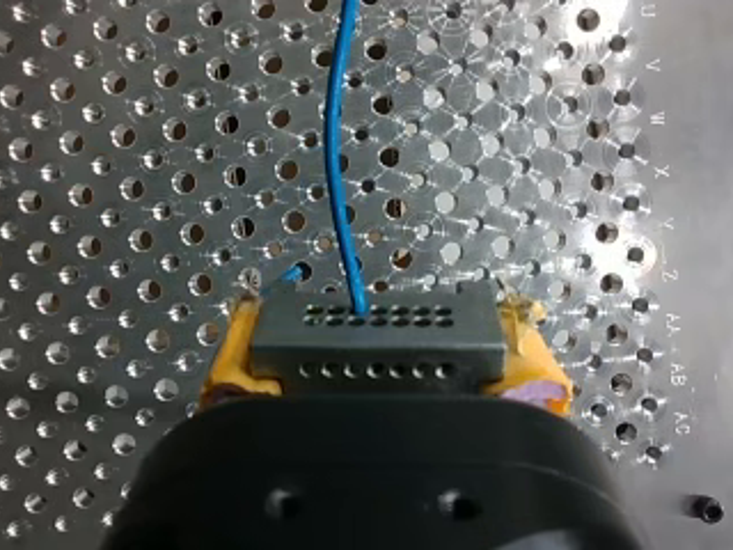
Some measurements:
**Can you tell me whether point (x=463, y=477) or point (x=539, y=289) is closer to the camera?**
point (x=463, y=477)

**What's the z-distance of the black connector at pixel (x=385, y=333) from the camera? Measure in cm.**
about 11.4 centimeters

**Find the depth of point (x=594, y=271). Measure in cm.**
about 26.8 centimeters

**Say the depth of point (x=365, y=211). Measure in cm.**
about 26.7 centimeters

